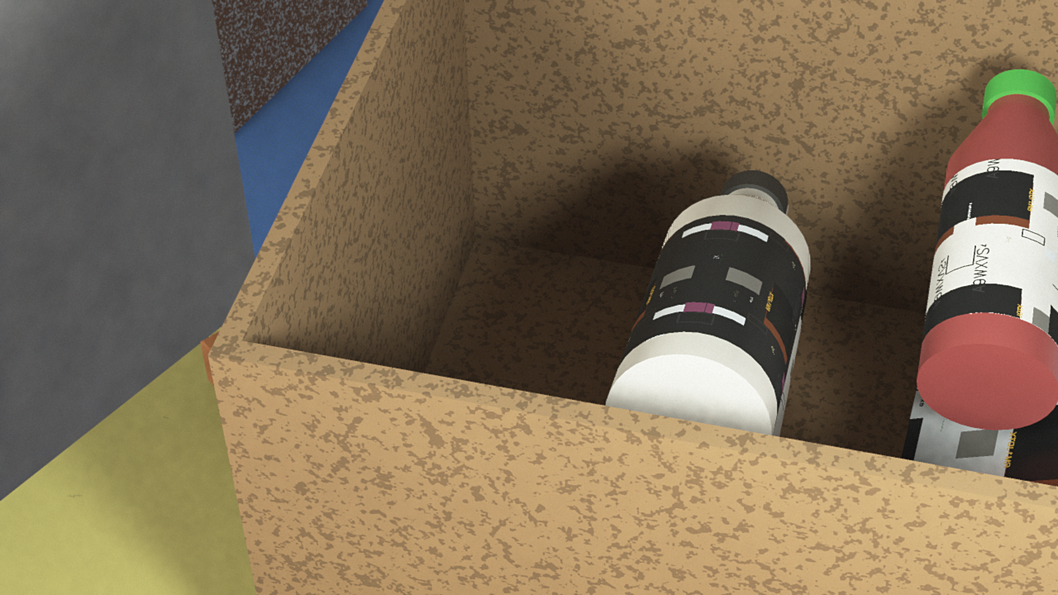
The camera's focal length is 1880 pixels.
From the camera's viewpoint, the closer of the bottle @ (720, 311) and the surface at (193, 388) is the bottle @ (720, 311).
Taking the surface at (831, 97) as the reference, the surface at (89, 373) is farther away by fifty-three centimetres.
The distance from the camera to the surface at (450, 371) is ninety-three centimetres.
